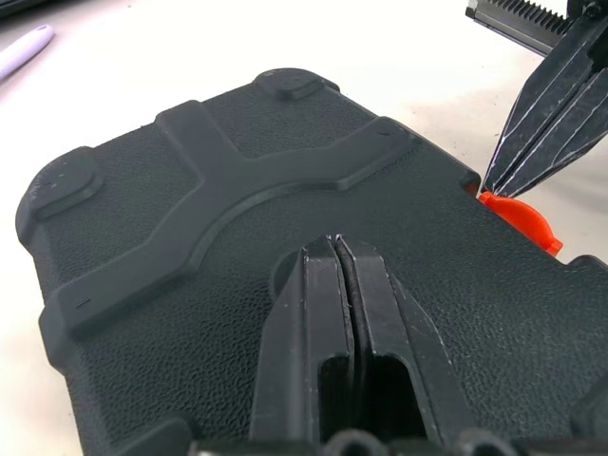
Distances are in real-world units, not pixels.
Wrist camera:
The segment joining the point at column 260, row 251 and the point at column 132, row 425 has a length of 56 millimetres.
Measured point to point, the point at column 304, row 197 and the point at column 124, row 338 are 70 millimetres apart.
Checking the point at column 124, row 338 against the point at column 145, row 237, the farther from the camera turns out to be the point at column 145, row 237.
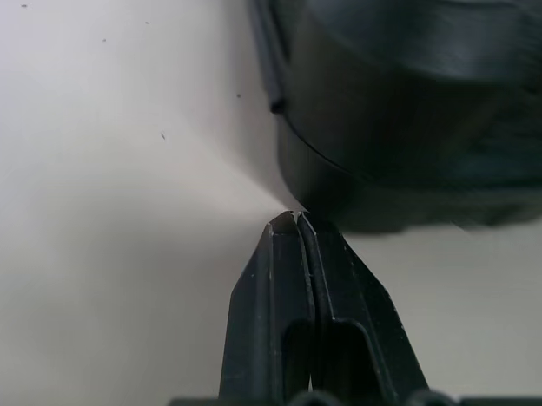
The segment joining the point at column 413, row 225 and the point at column 457, row 216 has a length of 11 millimetres.
Measured point to point, the point at column 312, row 303 and the point at column 248, row 217 are 42 millimetres apart.
Checking the point at column 312, row 303 against the point at column 472, row 227, the farther from the camera turns out to be the point at column 472, row 227.
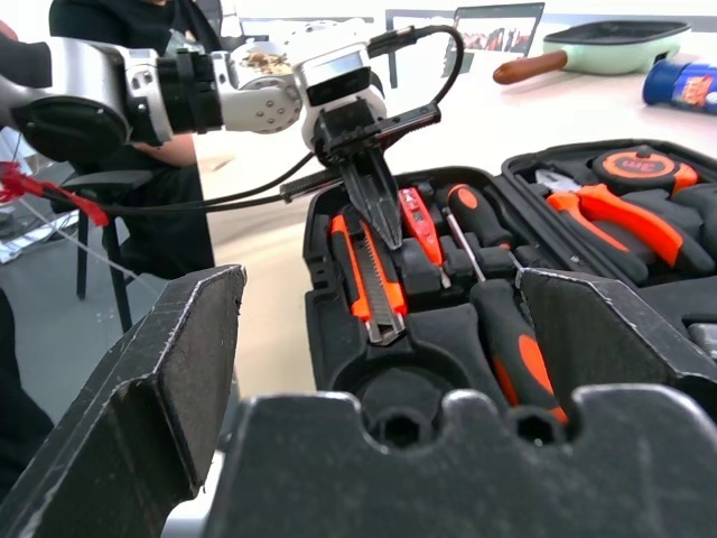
The segment joining the point at column 164, row 85 and the point at column 644, row 52 has a length of 631 millimetres.
Measured point to point, the point at column 603, row 229 and the point at column 564, row 285 are 227 millimetres apart.
Checking the point at column 603, row 229 against the point at column 630, row 391, the farther from the camera turns out to be the point at column 603, row 229.
